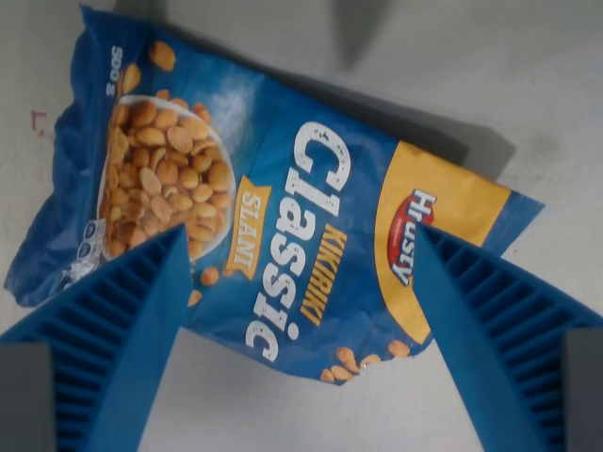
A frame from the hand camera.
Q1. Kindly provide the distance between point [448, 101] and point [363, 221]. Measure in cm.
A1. Straight line: 7.1 centimetres.

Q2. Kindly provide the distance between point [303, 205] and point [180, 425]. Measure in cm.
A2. Straight line: 16.6 centimetres.

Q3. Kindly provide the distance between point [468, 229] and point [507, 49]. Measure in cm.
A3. Straight line: 8.6 centimetres.

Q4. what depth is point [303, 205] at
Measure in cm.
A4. Roughly 27.6 centimetres.

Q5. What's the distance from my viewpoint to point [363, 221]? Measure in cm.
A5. Depth: 27.6 centimetres.

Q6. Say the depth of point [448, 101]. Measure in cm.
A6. Close to 27.6 centimetres.

